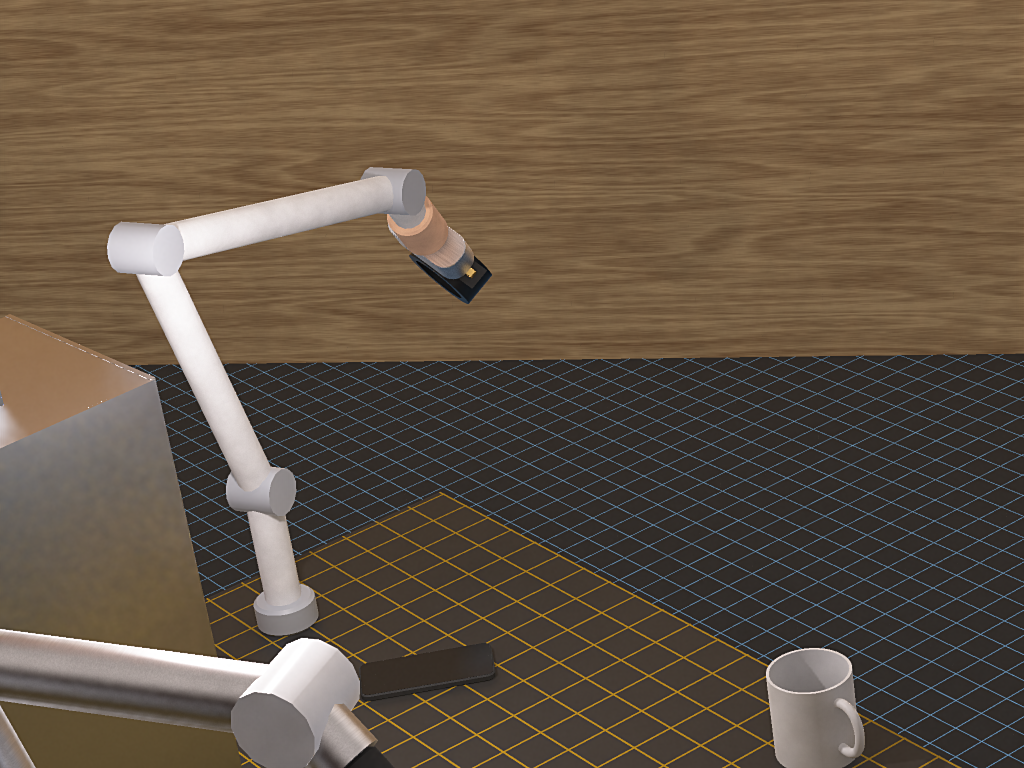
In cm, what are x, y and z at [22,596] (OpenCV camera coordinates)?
(-48.6, 21.1, 255.2)

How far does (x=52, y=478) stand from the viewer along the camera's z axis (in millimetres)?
2541

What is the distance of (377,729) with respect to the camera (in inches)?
111.16

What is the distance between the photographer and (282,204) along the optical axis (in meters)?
2.919

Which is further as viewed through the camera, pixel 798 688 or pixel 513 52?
pixel 513 52

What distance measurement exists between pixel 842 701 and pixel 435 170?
274.4 centimetres

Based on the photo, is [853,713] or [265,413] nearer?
[853,713]

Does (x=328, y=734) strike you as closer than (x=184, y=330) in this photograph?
Yes

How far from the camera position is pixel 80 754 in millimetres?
2644

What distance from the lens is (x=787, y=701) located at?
102.34 inches

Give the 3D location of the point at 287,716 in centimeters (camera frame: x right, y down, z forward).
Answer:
(-18.8, 27.9, 215.4)

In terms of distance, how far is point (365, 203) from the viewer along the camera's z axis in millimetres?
3027

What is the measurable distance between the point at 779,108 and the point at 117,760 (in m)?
2.594

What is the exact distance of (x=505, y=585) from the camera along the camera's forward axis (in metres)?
3.074

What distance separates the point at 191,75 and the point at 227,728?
3.200 meters

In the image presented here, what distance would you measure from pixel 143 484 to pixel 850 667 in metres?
0.743

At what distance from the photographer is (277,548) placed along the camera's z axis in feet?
9.858
